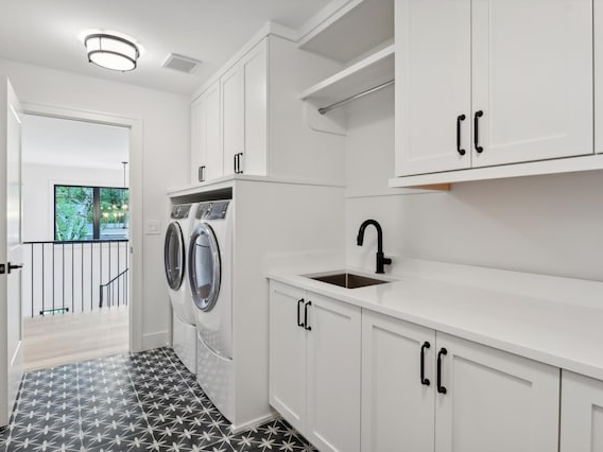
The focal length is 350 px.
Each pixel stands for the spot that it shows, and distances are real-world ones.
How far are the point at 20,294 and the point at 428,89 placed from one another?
2999 millimetres

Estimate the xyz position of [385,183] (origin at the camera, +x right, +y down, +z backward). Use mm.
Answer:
(514, -261, -2127)

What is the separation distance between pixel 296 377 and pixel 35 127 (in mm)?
4936

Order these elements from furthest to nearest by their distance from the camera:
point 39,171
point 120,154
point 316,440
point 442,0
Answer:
1. point 39,171
2. point 120,154
3. point 316,440
4. point 442,0

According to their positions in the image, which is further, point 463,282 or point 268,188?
point 268,188

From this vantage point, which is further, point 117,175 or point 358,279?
point 117,175

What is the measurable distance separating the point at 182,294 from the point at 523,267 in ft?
7.40

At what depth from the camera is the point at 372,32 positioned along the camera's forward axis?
6.79ft

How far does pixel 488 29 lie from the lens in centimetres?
123

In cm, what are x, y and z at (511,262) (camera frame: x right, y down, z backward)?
(93, 16, -153)

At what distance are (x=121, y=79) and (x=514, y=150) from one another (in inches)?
122

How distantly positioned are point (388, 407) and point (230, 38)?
2.35 metres

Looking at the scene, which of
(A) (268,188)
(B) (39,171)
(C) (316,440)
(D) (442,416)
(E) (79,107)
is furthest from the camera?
(B) (39,171)

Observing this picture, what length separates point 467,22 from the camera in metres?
1.30

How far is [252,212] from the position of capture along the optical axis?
2021 millimetres

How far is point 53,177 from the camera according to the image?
24.7 ft

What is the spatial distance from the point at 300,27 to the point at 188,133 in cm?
167

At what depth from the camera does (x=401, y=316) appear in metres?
1.21

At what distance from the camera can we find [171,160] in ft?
10.9

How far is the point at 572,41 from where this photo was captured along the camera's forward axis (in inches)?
40.2

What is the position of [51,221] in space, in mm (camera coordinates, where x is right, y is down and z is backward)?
(-5220, -97, -7474)

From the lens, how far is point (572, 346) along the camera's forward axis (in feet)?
2.87

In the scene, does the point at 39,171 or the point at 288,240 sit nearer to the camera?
the point at 288,240
